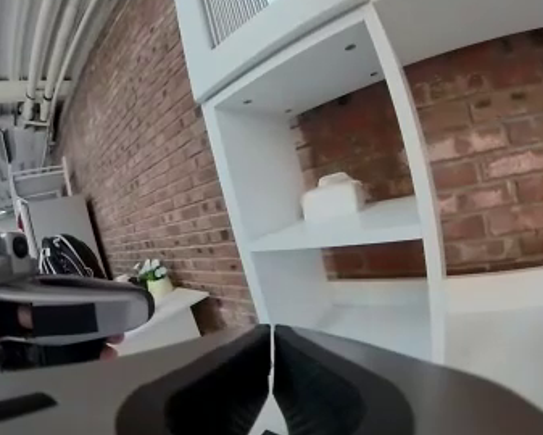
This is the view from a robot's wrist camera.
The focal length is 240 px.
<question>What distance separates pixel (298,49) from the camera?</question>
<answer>About 25.9 centimeters.</answer>
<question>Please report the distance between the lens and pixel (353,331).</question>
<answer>The depth is 46.6 centimeters.</answer>
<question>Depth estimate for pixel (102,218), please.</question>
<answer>It's about 182.0 centimeters away.</answer>
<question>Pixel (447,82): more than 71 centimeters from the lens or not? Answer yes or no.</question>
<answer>no</answer>
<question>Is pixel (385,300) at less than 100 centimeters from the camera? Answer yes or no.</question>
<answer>yes</answer>
